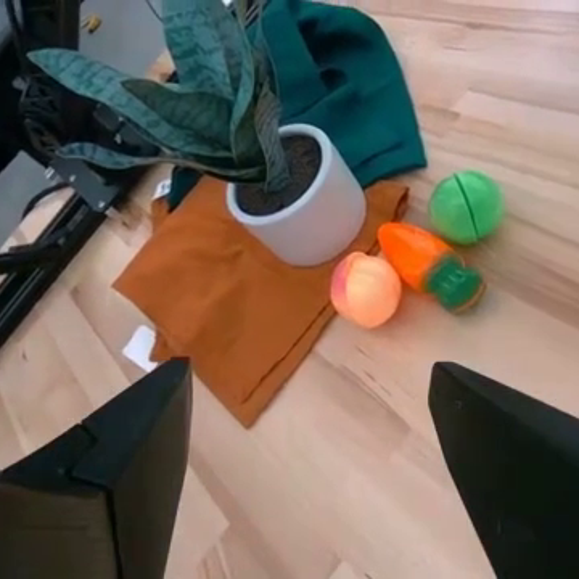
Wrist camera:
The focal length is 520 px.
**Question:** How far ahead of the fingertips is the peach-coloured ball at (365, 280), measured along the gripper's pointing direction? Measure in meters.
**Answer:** 0.248 meters

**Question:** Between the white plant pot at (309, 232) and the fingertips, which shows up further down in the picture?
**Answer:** the fingertips

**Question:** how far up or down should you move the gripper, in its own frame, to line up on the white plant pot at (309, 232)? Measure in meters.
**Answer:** 0.043 meters down

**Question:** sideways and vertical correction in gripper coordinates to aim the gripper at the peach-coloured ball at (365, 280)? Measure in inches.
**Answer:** 2.6 inches to the right / 2.5 inches down

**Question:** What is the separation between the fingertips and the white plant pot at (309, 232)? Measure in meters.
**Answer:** 0.310 meters

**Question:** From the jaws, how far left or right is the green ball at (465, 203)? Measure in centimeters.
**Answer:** 12.9 centimeters to the right

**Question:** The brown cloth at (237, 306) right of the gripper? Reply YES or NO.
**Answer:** NO

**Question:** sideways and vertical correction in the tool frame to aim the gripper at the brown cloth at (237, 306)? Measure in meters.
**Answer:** 0.028 meters to the left / 0.119 meters down

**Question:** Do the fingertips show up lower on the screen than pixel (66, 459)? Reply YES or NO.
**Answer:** NO

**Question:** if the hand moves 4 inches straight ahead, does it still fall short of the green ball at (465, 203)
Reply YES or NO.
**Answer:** YES

